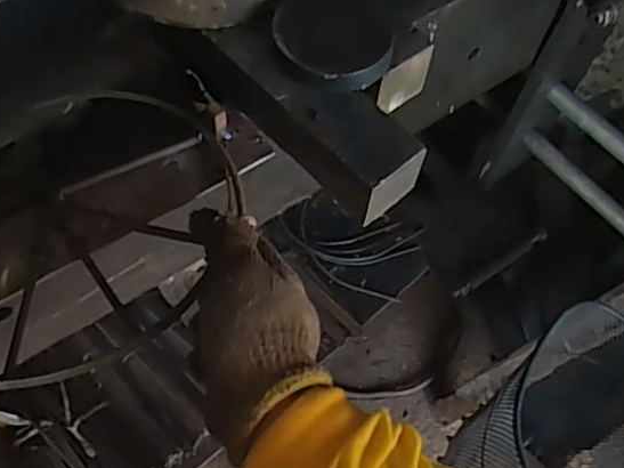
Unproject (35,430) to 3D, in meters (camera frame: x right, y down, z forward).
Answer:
(-0.366, 0.261, 0.880)

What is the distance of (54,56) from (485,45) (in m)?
0.405

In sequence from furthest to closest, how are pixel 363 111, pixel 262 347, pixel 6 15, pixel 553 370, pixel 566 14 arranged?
pixel 553 370 > pixel 566 14 > pixel 6 15 > pixel 363 111 > pixel 262 347

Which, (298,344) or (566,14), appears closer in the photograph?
(298,344)

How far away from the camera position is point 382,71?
43.2cm

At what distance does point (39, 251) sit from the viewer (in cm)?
40.7

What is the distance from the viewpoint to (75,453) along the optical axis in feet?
2.839

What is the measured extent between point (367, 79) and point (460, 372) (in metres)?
1.052

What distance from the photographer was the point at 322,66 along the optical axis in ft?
1.357

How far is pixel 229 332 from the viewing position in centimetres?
33.4

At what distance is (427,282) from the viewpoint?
1.368 meters

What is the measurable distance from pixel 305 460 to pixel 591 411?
875mm

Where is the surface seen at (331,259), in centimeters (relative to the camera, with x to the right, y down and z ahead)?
(3.1, 4.1, 104.0)

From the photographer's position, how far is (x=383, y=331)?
1.360 meters

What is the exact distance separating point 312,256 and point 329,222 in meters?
0.063

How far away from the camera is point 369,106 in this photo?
432mm

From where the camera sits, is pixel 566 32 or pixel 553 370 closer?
pixel 566 32

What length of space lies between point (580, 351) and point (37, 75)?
0.890m

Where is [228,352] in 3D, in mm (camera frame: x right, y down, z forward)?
(-42, 59, 330)

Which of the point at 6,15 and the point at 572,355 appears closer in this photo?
the point at 6,15

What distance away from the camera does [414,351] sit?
1.365 m

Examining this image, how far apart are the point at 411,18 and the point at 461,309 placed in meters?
0.925

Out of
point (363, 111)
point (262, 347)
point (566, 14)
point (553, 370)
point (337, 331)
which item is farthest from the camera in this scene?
point (553, 370)
